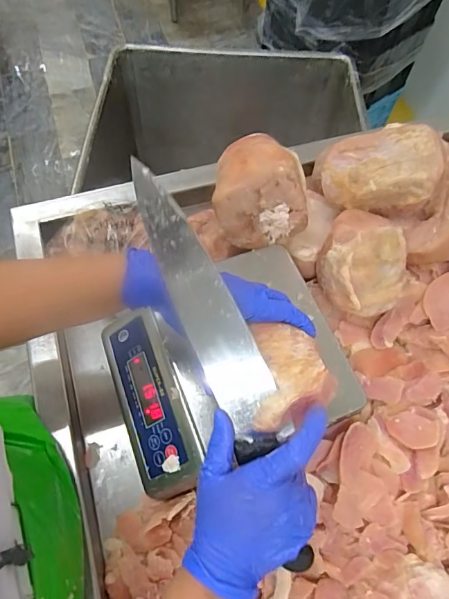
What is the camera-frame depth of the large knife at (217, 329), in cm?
35.7
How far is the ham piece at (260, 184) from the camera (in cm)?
54.0
